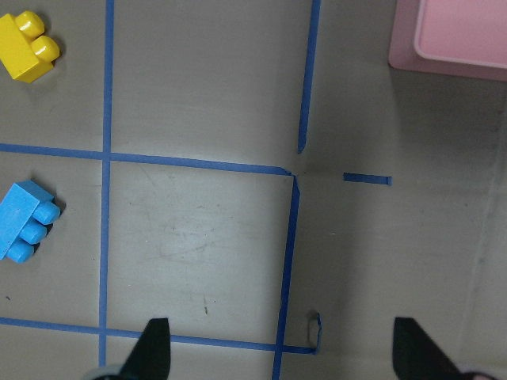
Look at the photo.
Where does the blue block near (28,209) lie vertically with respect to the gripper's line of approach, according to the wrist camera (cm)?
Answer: 0.4 cm up in the wrist view.
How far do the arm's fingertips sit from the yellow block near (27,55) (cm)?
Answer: roughly 42.4 cm
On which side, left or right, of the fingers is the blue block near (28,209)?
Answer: left
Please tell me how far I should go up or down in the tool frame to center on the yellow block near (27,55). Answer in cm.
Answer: Go 18.1 cm up.
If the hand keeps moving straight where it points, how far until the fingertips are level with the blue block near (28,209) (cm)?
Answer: 28.0 cm from the fingertips.
